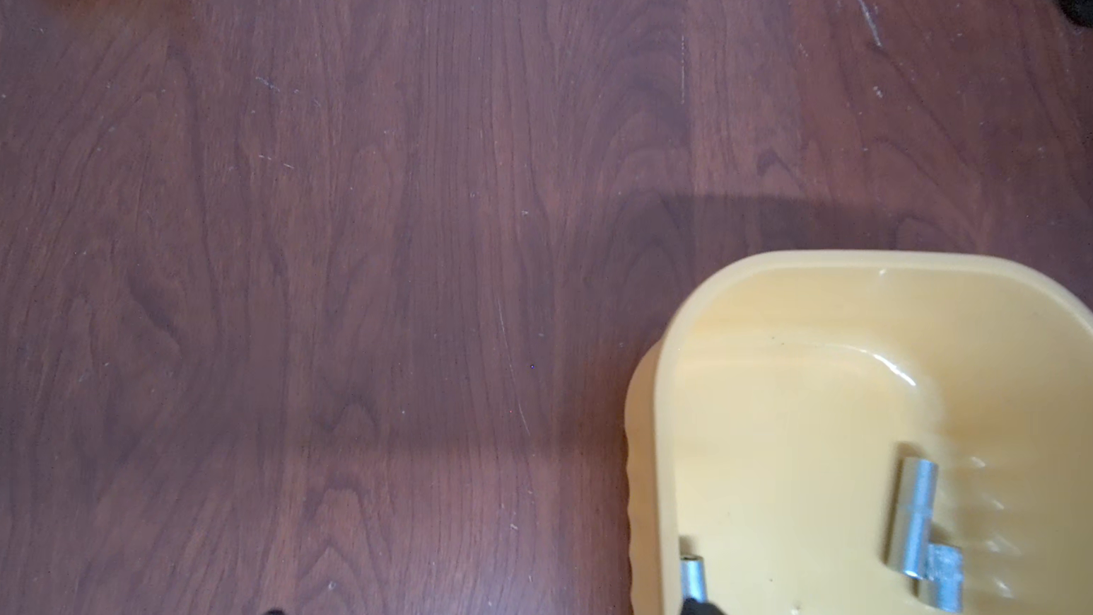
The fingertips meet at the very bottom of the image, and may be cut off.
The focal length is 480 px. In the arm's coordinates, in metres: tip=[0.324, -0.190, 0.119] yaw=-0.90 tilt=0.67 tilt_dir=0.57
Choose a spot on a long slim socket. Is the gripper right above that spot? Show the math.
Long slim socket: pixel (907, 553)
Where the gripper would land: (478, 523)
Error right in the picture ≈ 0.183 m
Error up in the picture ≈ -0.012 m
Picture right, in the arm's axes = (cos(yaw), sin(yaw)) = (cos(-0.90), sin(-0.90)) = (0.622, -0.783)
Picture up, in the arm's axes = (-sin(yaw), cos(yaw)) = (0.783, 0.622)
Move = error right · picture right + error up · picture up = 0.183 · (0.622, -0.783) + (-0.012) · (0.783, 0.622) = (0.104, -0.151) m
New position = tip + move = (0.324, -0.190) + (0.104, -0.151) = (0.428, -0.341) m
Distance to move = √(0.104² + (-0.151)²) = 0.183 m
Lined up (within 0.02 m)? 0.183 ≥ 0.02, so no
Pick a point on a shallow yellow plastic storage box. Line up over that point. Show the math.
Shallow yellow plastic storage box: pixel (826, 364)
Where the gripper would land: (478, 523)
Error right in the picture ≈ 0.161 m
Error up in the picture ≈ 0.064 m
Picture right, in the arm's axes = (cos(yaw), sin(yaw)) = (cos(-0.90), sin(-0.90)) = (0.622, -0.783)
Picture up, in the arm's axes = (-sin(yaw), cos(yaw)) = (0.783, 0.622)
Move = error right · picture right + error up · picture up = 0.161 · (0.622, -0.783) + 0.064 · (0.783, 0.622) = (0.150, -0.086) m
New position = tip + move = (0.324, -0.190) + (0.150, -0.086) = (0.474, -0.276) m
Distance to move = √(0.150² + (-0.086)²) = 0.173 m
Lined up before moving (within 0.02 m)? 0.173 ≥ 0.02, so no
